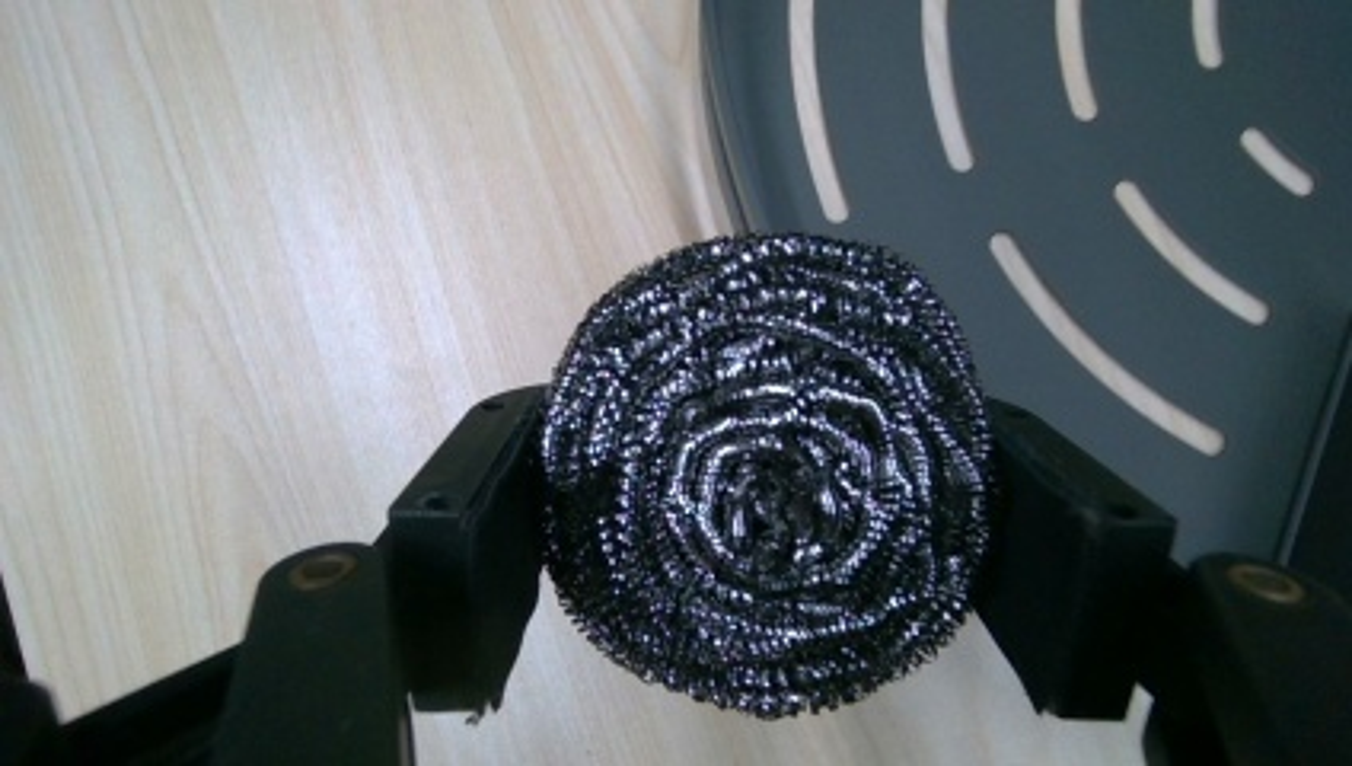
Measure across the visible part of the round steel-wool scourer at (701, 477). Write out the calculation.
Physical size ≈ 4.6 cm
Edge pixels: (546, 477), (986, 477)
Size in the image = 986 - 546 = 440 px
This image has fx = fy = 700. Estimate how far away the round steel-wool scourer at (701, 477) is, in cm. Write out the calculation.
Distance from the camera = focal length × physical size / size in the image = 700 × 4.6 / 440 = 7.3 cm
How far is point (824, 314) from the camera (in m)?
0.069
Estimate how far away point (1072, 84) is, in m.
0.206
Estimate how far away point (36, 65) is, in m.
0.213
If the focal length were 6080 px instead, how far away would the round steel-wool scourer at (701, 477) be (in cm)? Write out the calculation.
Distance from the camera = focal length × physical size / size in the image = 6080 × 4.6 / 440 = 63.6 cm
